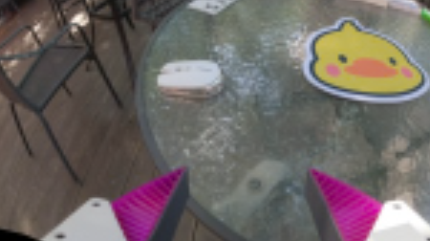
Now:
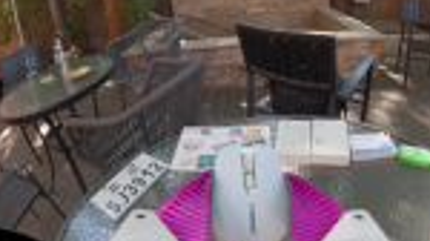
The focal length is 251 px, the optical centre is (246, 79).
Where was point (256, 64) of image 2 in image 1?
out of view
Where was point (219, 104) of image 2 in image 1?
out of view
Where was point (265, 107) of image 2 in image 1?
out of view
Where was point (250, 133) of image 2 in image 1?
out of view
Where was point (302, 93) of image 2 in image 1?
out of view
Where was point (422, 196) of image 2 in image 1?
out of view
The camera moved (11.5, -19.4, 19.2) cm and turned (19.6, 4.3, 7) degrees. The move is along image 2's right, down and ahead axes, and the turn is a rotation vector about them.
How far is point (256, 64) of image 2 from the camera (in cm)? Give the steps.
Match in image 1: out of view, so can't triangulate
Depth ≈ 116.2 cm
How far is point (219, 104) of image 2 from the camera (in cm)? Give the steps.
Match in image 1: out of view, so can't triangulate
Depth ≈ 211.4 cm
